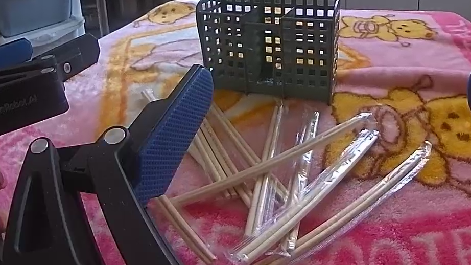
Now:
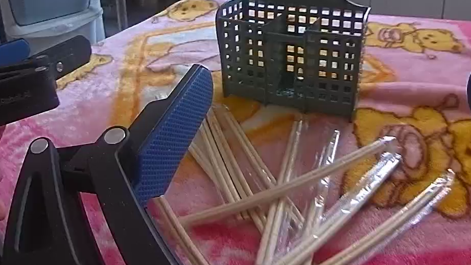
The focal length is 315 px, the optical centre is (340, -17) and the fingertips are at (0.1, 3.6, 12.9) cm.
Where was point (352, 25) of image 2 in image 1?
[325, 13]
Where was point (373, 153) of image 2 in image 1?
[350, 129]
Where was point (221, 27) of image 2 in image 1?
[201, 21]
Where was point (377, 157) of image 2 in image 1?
[356, 134]
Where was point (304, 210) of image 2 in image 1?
[289, 184]
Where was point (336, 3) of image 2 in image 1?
out of view
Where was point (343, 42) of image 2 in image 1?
[317, 29]
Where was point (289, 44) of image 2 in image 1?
[266, 35]
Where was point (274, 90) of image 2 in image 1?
[254, 79]
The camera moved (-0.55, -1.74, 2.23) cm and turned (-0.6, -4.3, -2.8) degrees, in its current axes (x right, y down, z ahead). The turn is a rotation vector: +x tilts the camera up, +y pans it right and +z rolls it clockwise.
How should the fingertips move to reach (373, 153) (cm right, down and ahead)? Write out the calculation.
Match in image 1: (350, 129)
Lens distortion: too large to triangulate
Depth ≈ 25.2 cm
Right of the camera ≈ 3.0 cm
Down from the camera ≈ 15.3 cm
From the fingertips = (right, down, depth) − fingertips = (3.0, 15.3, 25.2) − (0.1, 3.6, 12.9) = (2.9, 11.7, 12.3) cm
Would closing now pinch that exact spot? no
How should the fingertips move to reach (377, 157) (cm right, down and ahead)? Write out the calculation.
Match in image 1: (356, 134)
Lens distortion: too large to triangulate
Depth ≈ 27.4 cm
Right of the camera ≈ 3.7 cm
Down from the camera ≈ 17.2 cm
From the fingertips = (right, down, depth) − fingertips = (3.7, 17.2, 27.4) − (0.1, 3.6, 12.9) = (3.6, 13.6, 14.5) cm
Would closing now pinch that exact spot? no
